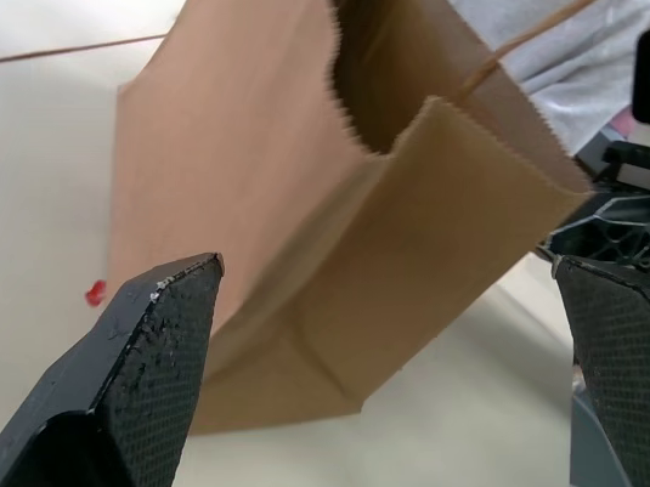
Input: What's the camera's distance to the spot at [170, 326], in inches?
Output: 2.9 inches
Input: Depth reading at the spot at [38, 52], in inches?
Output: 10.5 inches
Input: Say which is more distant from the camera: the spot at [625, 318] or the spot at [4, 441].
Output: the spot at [625, 318]
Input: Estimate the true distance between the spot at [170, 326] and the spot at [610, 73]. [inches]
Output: 34.3 inches
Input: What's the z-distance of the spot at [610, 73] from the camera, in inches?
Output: 29.2 inches
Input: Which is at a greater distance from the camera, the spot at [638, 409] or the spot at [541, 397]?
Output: the spot at [541, 397]
